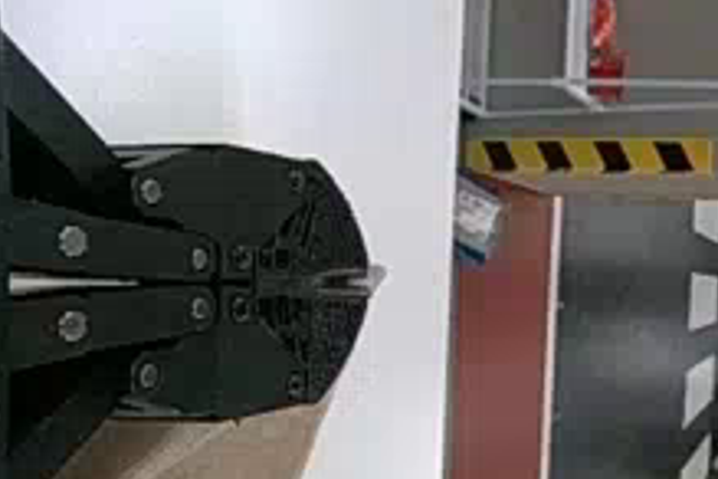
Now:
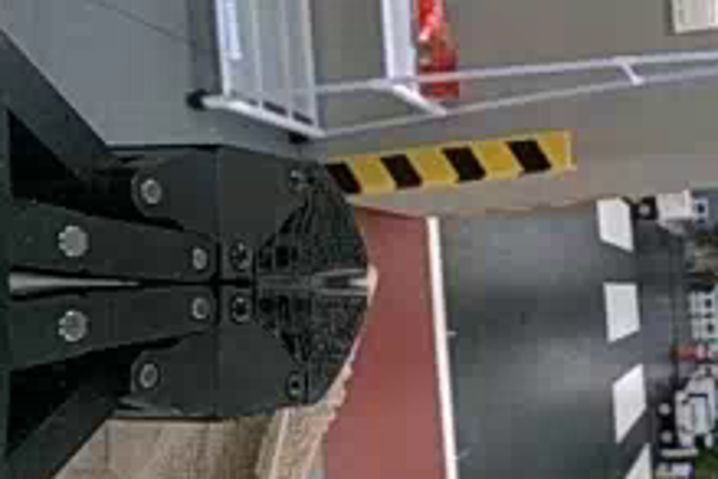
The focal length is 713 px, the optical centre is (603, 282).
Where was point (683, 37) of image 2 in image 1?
out of view
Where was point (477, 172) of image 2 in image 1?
[622, 165]
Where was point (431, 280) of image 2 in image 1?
[549, 254]
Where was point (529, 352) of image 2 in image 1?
[620, 331]
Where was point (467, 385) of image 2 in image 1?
[566, 355]
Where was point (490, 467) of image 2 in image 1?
[575, 433]
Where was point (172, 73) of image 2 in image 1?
hidden
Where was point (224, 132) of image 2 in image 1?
hidden
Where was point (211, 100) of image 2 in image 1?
hidden
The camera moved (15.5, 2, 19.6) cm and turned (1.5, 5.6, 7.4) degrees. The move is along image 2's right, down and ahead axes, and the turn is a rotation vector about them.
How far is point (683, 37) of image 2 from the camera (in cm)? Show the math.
In image 1: out of view, so can't triangulate
Depth ≈ 182.7 cm
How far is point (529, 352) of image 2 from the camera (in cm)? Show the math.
In image 1: (620, 331)
Lens distortion: small
Corrected for the turn = (620, 331) rotated by (-1.5, -5.6, -7.4) degrees = (558, 352)
Shift in x = 558 - 529 = 29 px
Pixels from centre = 558 - 603 = -45 px
Depth = (focal length · move right - pixels from centre · move ahead) / shift = (713 · 15.5 - (-45) · 19.6) / 29 = (11051.5 - (-882)) / 29 = 11933.5 / 29 = 411.5 cm
